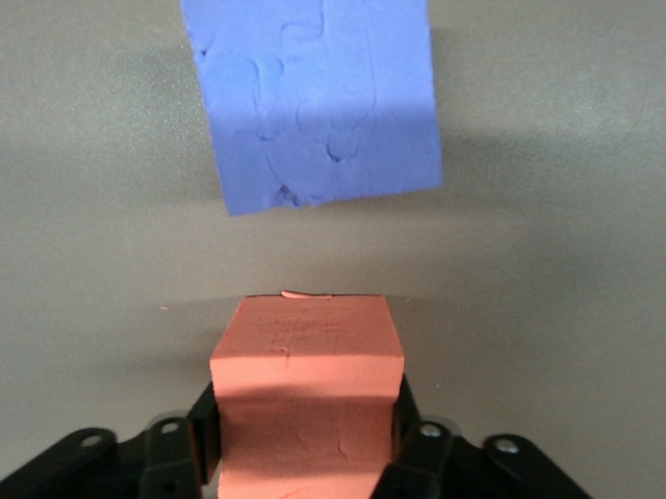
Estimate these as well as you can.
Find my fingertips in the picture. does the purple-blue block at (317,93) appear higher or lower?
Higher.

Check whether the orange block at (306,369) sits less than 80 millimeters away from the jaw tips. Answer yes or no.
Yes.

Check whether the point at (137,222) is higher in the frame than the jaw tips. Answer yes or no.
Yes.

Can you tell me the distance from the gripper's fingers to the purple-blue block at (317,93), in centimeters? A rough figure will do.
~12 centimeters.

